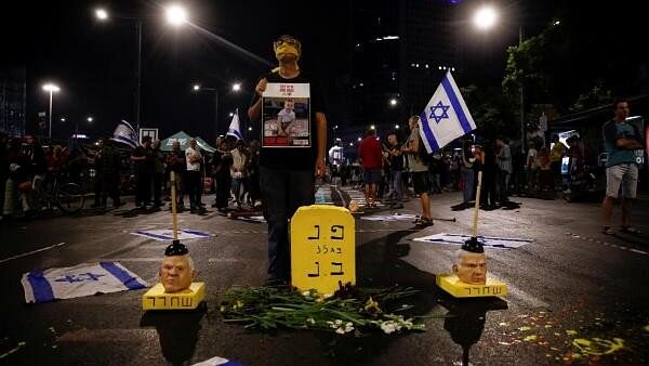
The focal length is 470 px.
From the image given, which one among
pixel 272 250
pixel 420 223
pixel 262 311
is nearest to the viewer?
pixel 262 311

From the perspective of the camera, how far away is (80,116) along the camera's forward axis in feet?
165

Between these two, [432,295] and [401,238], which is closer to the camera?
[432,295]

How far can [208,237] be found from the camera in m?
7.93

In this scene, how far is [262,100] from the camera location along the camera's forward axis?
436cm

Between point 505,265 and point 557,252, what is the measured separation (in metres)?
1.24

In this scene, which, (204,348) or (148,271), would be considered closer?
(204,348)

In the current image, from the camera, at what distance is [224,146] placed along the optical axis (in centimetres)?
1372

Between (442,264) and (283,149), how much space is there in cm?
239

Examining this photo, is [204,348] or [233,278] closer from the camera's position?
[204,348]

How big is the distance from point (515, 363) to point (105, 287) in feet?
12.0

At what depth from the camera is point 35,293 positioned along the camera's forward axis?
4203 millimetres

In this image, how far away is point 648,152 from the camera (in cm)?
1698

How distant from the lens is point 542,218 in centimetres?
1025

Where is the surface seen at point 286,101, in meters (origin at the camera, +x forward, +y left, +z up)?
(4.38, 0.36, 0.77)

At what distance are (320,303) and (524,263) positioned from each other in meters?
3.01

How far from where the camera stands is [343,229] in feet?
13.1

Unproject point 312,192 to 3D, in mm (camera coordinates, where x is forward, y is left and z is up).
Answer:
(4484, 120, -89)

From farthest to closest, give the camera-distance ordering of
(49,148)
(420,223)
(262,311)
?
(49,148)
(420,223)
(262,311)

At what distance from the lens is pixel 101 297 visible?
4.14 meters

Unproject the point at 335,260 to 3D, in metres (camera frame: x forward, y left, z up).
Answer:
(3.98, -0.10, -0.66)

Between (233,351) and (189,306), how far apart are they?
93 cm

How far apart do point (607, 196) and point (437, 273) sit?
14.1 feet
